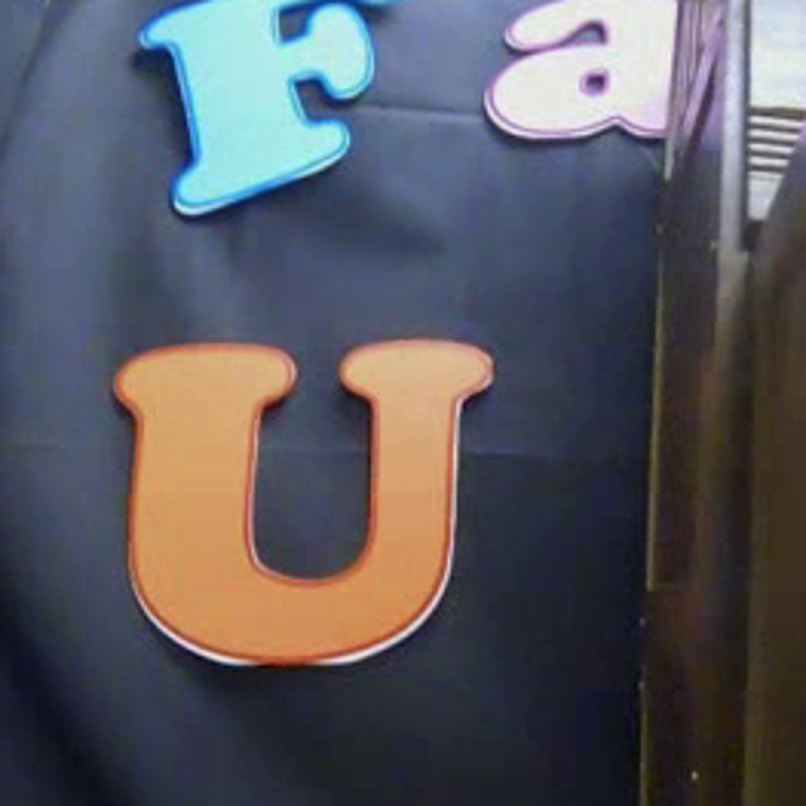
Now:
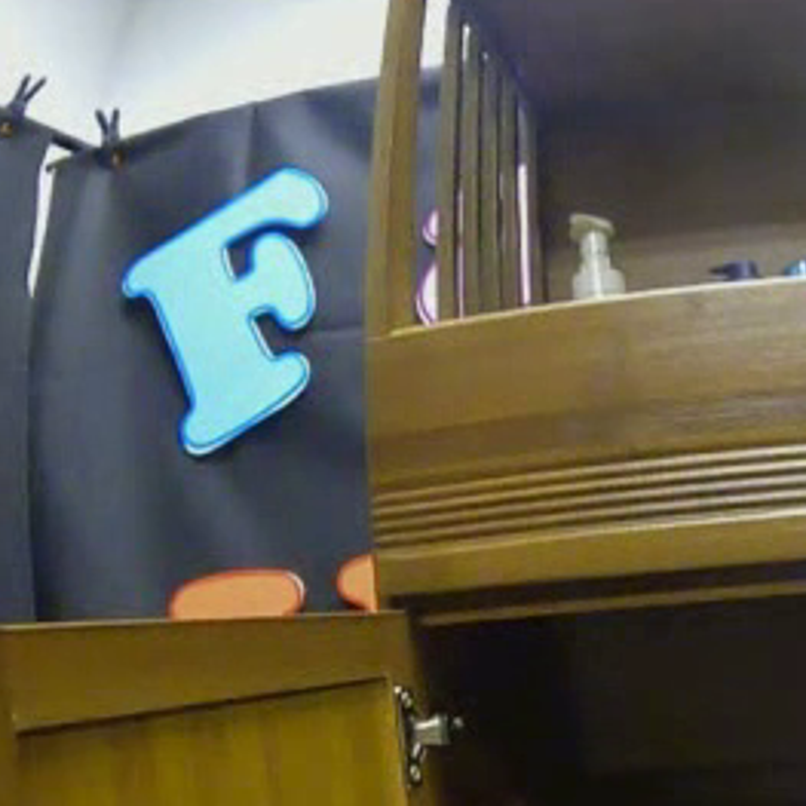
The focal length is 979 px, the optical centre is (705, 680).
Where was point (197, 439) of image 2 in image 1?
[192, 197]
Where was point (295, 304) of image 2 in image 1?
[349, 75]
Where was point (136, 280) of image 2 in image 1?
[160, 32]
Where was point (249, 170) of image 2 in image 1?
out of view
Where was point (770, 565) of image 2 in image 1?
out of view
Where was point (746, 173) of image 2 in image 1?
out of view
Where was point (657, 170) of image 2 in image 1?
out of view
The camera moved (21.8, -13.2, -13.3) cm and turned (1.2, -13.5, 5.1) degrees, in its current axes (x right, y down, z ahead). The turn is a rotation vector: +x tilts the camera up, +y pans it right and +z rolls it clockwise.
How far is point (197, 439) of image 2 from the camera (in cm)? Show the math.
In image 1: (192, 197)
Lens distortion: too large to triangulate
Depth by eye: about 88.4 cm
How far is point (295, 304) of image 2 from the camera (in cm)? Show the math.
In image 1: (349, 75)
Lens distortion: too large to triangulate
Depth by eye: about 87.3 cm
